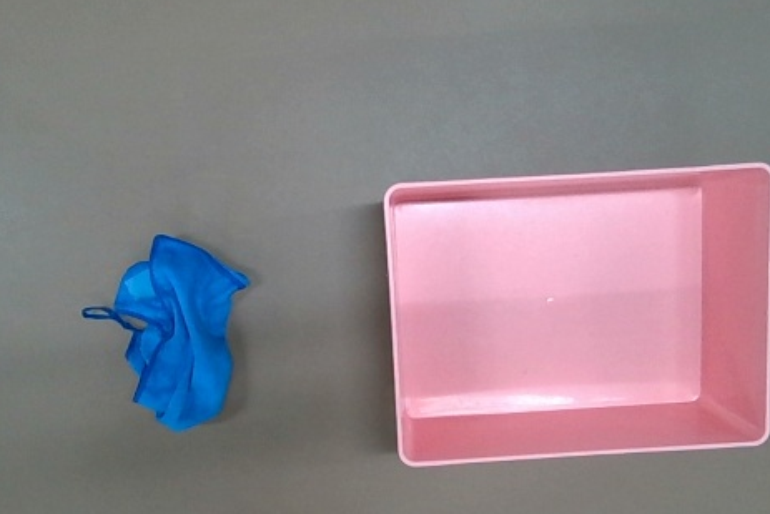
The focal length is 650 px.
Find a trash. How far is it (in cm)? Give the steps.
Position in the image: (173, 301)
Edges: (125, 273), (229, 378)
Size in pixels = sqrt((229 - 125)^2 + (378 - 273)^2) = 148 px
True size ≈ 14.2 cm
Distance from the camera = focal length * true size / size in pixels = 650 * 14.2 / 148 = 62.4 cm
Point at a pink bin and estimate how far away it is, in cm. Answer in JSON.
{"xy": [579, 316], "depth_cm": 63.3}
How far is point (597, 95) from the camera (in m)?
0.606
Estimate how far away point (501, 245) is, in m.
0.624
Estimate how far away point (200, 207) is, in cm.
62.7
